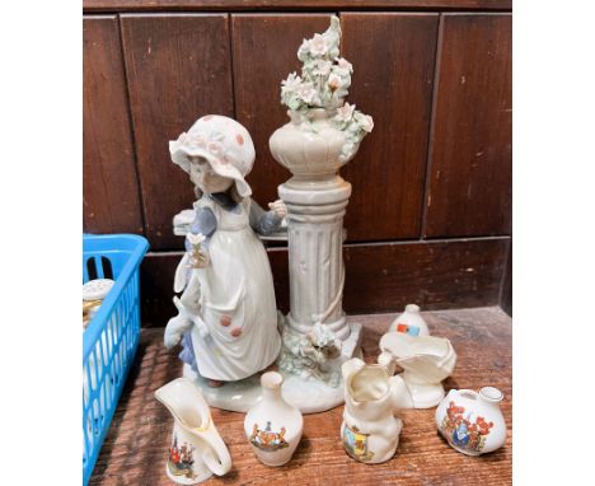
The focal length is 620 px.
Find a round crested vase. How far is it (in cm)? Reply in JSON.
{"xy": [273, 424], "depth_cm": 44.0}
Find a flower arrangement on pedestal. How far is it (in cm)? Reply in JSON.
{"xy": [326, 89], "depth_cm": 46.4}
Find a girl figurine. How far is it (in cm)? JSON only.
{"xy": [225, 260], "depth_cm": 46.0}
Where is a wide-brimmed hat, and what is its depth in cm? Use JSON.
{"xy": [218, 149], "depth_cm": 43.8}
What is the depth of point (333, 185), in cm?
48.9
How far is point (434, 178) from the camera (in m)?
0.61
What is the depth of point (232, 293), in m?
0.46
